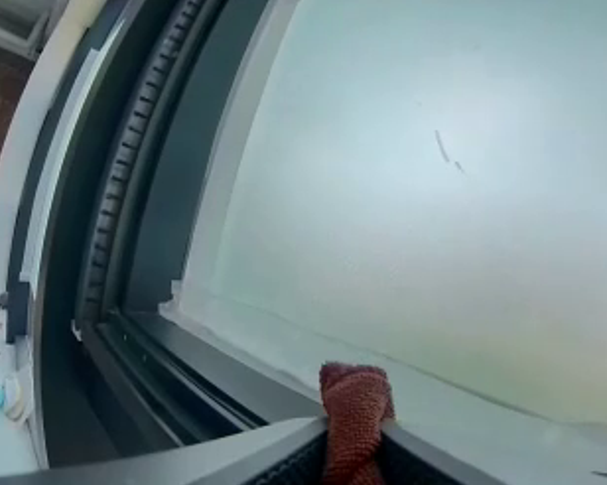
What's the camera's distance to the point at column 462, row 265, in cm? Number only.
13.6
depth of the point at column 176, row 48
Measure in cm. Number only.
25.8
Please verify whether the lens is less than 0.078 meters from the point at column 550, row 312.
no
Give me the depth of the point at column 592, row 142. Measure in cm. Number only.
10.4
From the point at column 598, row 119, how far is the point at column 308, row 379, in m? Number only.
0.225
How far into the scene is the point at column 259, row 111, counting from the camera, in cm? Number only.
27.0
